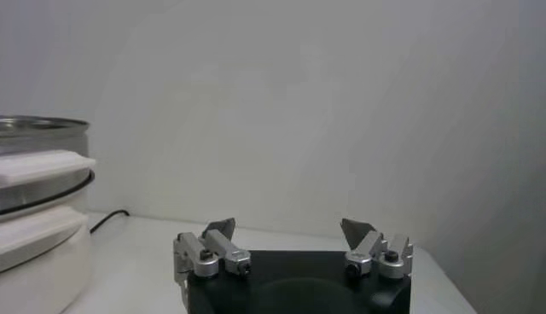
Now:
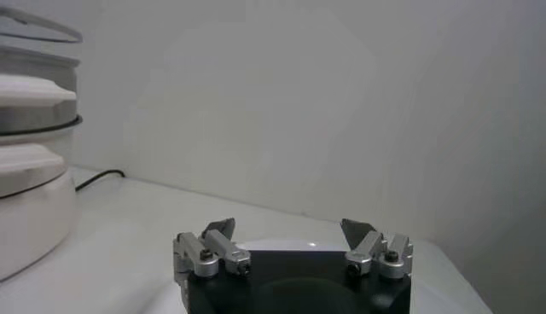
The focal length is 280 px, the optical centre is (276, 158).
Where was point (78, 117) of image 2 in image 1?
[90, 172]
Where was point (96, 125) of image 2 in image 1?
[100, 170]
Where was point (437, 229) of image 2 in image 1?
[424, 236]
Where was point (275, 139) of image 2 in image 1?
[268, 168]
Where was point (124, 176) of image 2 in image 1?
[129, 214]
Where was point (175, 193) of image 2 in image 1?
[179, 227]
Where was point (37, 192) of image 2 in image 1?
[63, 247]
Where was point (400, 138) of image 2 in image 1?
[381, 157]
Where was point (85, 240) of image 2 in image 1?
[105, 283]
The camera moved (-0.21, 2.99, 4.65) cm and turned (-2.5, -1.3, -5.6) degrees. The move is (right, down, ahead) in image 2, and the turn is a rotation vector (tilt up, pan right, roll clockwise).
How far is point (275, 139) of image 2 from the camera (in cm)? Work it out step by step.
Same point in image 1: (268, 168)
Lens distortion: small
Corrected for the turn = (268, 168) rotated by (2.5, 1.3, 5.6) degrees = (274, 155)
Shift in y = 155 − 139 = 16 px
Pixels from centre = 155 − 158 = -3 px
Depth = (focal length × move down − pixels from centre × move ahead) ÷ shift = (280 × 2.99 − (-3) × 4.65) ÷ 16 = (837.2 − (-13.95)) ÷ 16 = 851.15 ÷ 16 = 53.2 cm
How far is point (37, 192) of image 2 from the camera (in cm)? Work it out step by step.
Same point in image 1: (63, 247)
Lens distortion: small
Corrected for the turn = (63, 247) rotated by (2.5, 1.3, 5.6) degrees = (68, 212)
Shift in x = 68 − 37 = 31 px
Pixels from centre = 68 − 276 = -208 px
Depth = (focal length × move right − pixels from centre × move ahead) ÷ shift = (280 × (-0.21) − (-208) × 4.65) ÷ 31 = (-58.8 − (-967.2)) ÷ 31 = 908.4 ÷ 31 = 29.3 cm
